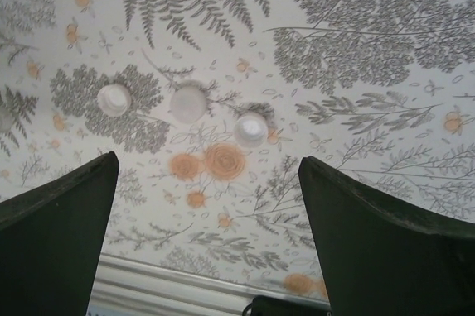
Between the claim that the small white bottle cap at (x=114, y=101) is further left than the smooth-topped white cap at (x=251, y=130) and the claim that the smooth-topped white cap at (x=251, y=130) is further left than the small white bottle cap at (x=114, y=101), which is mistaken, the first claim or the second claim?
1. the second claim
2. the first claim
1. the second claim
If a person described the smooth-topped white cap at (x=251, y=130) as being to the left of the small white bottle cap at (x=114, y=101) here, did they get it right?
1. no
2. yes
1. no
